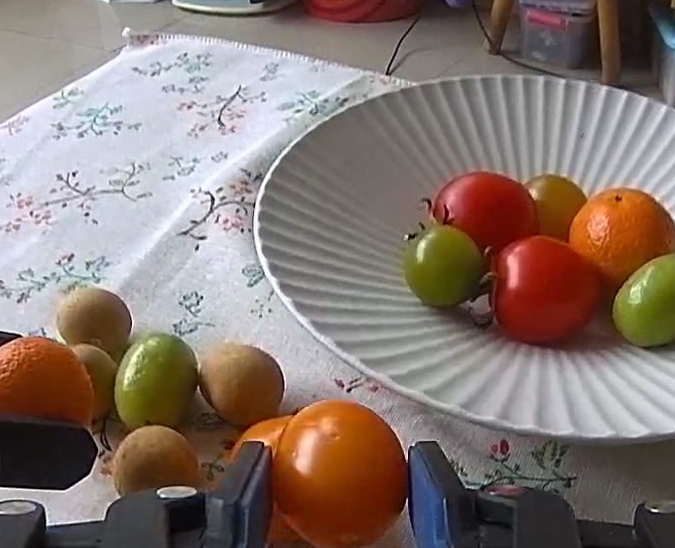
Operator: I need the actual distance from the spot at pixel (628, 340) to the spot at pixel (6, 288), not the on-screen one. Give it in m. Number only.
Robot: 0.243
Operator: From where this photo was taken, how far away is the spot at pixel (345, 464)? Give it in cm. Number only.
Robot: 13.2
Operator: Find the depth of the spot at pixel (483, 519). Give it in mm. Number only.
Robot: 98
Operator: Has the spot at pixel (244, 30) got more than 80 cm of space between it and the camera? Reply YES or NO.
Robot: YES.
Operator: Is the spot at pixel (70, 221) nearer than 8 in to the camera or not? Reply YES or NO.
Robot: NO.
